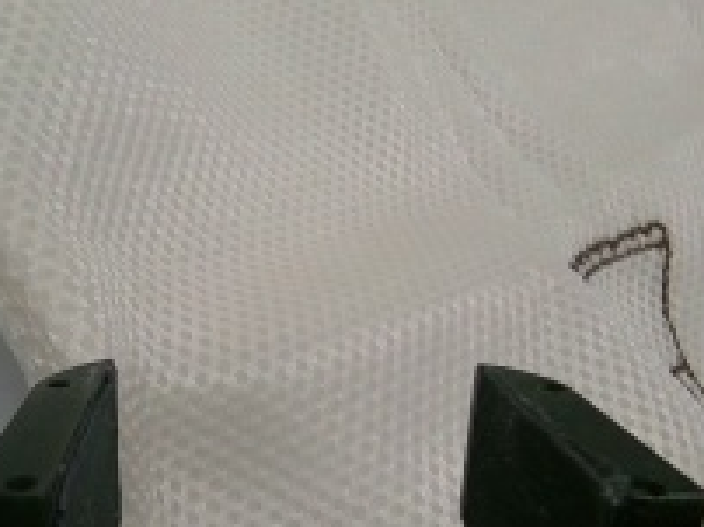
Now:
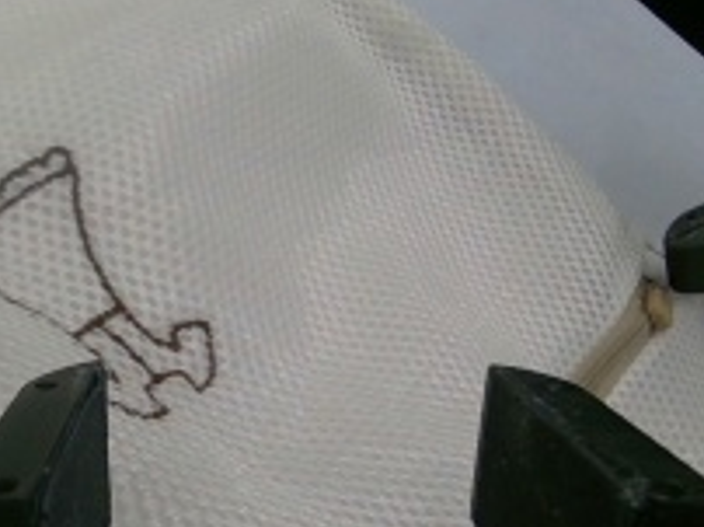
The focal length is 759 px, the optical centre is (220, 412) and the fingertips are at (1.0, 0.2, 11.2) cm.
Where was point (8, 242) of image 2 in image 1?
[618, 289]
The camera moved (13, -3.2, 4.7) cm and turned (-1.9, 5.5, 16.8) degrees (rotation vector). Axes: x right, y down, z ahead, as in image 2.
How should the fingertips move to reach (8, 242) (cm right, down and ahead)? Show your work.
Same point in image 1: (618, 289)
Lens distortion: small
Without the rotation = (618, 289) rotated by (1.9, -5.5, -16.8) degrees = (480, 173)
Parallax in x = 480 - 8 = 472 px
Pixels from centre = 480 - 220 = 260 px
Depth = (focal length * move right - pixels from centre * move ahead) / parallax = (759 * 13 - 260 * 4.7) / 472 = (9867 - 1222) / 472 = 8645 / 472 = 18.3 cm
Right of the camera = (x - centre x) * depth / focal length = (8 - 220) * 18.3 / 759 = -5.1 cm
Down from the camera = (y - centre y) * depth / focal length = (242 - 412) * 18.3 / 759 = -4.1 cm
From the fingertips = (right, down, depth) - fingertips = (-5.1, -4.1, 18.3) - (1.0, 0.2, 11.2) = (-6.1, -4.3, 7.1) cm
Is that point where the fingertips would close? no
